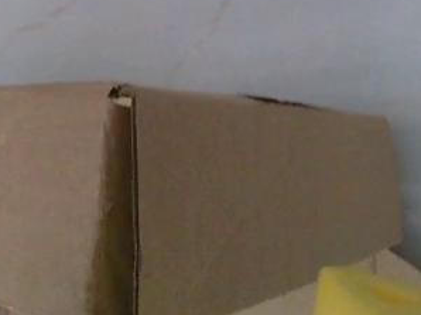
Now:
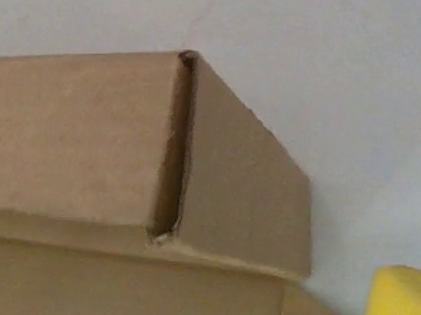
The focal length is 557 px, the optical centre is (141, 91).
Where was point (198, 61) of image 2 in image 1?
moved
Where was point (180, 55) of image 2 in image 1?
moved
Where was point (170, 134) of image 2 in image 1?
moved
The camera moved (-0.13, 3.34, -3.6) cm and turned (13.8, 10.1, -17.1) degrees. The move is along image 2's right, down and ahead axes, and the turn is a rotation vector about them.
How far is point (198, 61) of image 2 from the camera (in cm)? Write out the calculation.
Match in image 1: it moved, so can't triangulate
Depth ≈ 15.2 cm
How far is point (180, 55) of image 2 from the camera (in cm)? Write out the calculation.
Match in image 1: it moved, so can't triangulate
Depth ≈ 15.3 cm
